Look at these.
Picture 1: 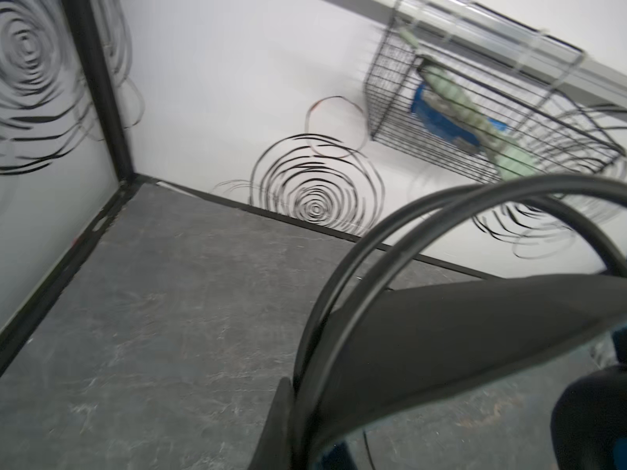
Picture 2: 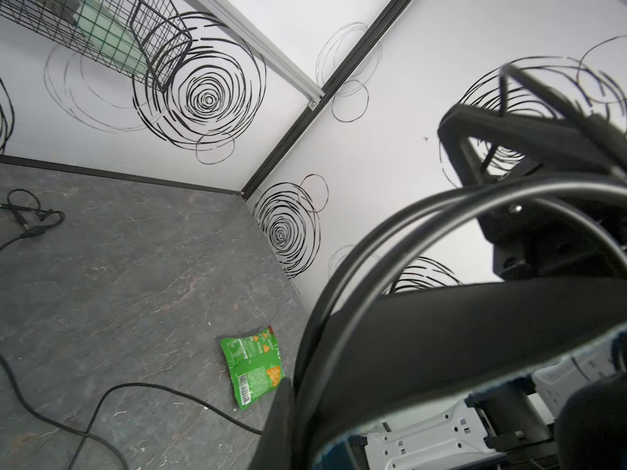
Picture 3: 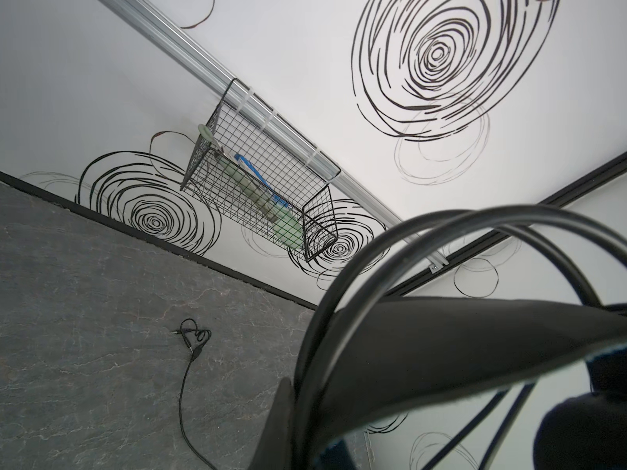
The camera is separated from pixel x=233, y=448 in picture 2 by 44.0cm.
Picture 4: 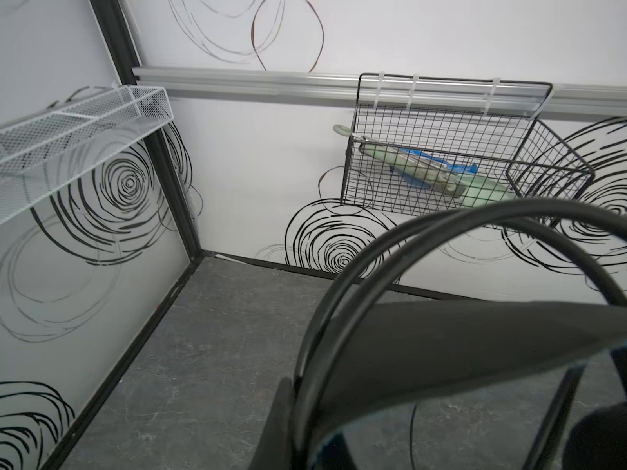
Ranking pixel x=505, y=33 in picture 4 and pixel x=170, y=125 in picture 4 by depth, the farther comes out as pixel x=170, y=125 in picture 4.
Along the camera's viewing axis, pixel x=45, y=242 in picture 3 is 47.7cm out.
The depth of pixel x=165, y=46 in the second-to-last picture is 39.7cm.
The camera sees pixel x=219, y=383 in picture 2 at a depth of 48.8cm.
